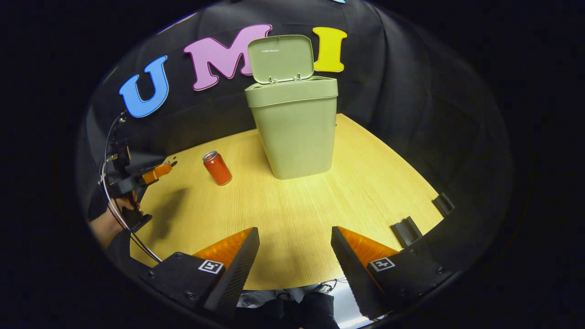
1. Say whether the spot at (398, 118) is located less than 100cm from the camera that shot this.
Yes
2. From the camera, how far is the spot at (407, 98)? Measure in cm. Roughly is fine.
About 48cm.
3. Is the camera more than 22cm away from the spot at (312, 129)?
Yes
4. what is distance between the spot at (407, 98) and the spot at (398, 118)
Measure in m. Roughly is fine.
That's roughly 0.15m.
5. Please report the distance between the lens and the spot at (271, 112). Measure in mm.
The depth is 274mm.
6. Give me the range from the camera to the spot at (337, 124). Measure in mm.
Somewhere near 629mm.
